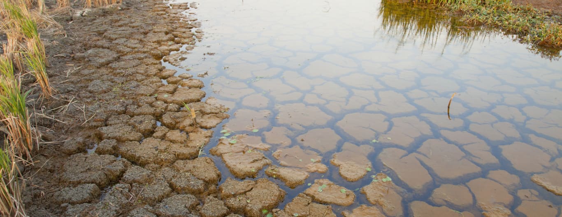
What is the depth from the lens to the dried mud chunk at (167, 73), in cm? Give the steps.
Opposite edges: (158, 77), (176, 70)
Physical size across the view ≈ 22.6 cm
Size in pixels = sqrt((176 - 158)^2 + (77 - 70)^2) = 19 px
Focal length ≈ 350 px
Depth = focal length * physical size / size in pixels = 350 * 22.6 / 19 = 416.3 cm
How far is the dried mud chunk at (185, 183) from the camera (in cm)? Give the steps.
Opposite edges: (169, 181), (205, 184)
Physical size across the view ≈ 24.9 cm
Size in pixels = sqrt((205 - 169)^2 + (184 - 181)^2) = 36 px
Depth = focal length * physical size / size in pixels = 350 * 24.9 / 36 = 242.1 cm
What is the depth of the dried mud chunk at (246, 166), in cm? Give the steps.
Opposite edges: (225, 165), (271, 162)
Physical size across the view ≈ 35.9 cm
Size in pixels = sqrt((271 - 225)^2 + (165 - 162)^2) = 46 px
Depth = focal length * physical size / size in pixels = 350 * 35.9 / 46 = 273.2 cm
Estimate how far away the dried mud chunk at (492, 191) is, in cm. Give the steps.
Opposite edges: (469, 189), (512, 195)
Physical size across the view ≈ 30.6 cm
Size in pixels = sqrt((512 - 469)^2 + (195 - 189)^2) = 43 px
Depth = focal length * physical size / size in pixels = 350 * 30.6 / 43 = 249.1 cm
